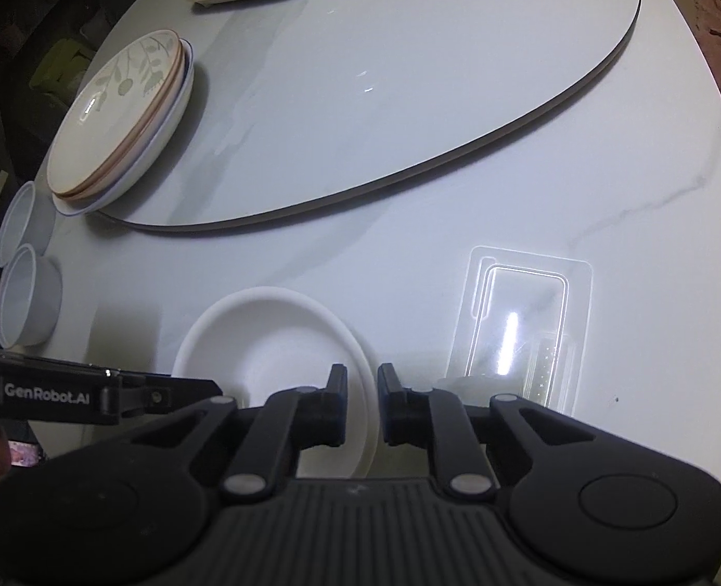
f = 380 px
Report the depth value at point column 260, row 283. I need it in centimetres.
I'd say 24.7 centimetres.

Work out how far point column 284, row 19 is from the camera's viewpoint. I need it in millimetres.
Point column 284, row 19 sits about 294 millimetres away.

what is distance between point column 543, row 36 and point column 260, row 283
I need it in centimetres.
It comes to 27.3 centimetres.

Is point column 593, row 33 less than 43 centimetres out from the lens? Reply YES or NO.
YES

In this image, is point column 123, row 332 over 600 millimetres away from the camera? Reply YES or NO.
NO

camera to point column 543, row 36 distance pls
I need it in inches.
Maybe 8.5 inches.

